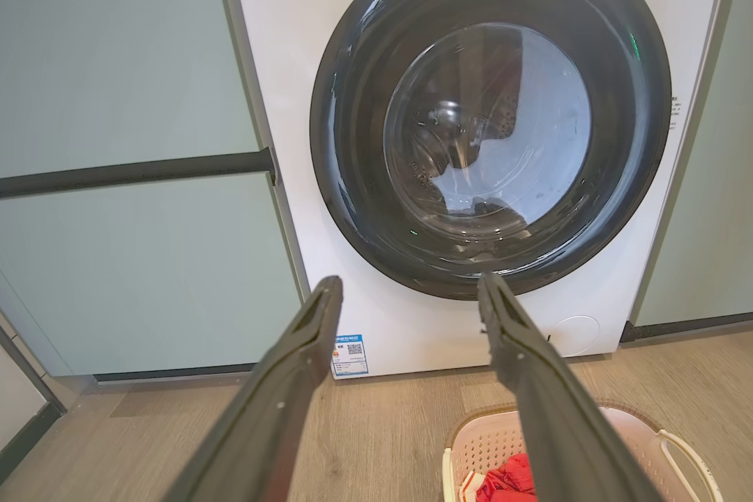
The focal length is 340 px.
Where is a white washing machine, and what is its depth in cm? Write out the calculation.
Position in the image: (478, 117)
Opposite edges: (285, 189), (667, 189)
Size in the image = 667 - 285 = 382 px
Physical size ≈ 59.6 cm
Depth = focal length × physical size / size in the image = 340 × 59.6 / 382 = 53.0 cm
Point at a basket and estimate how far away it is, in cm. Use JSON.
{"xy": [487, 438], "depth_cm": 49.4}
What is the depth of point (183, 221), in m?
0.516
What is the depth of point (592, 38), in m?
0.418
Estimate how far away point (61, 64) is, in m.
0.403
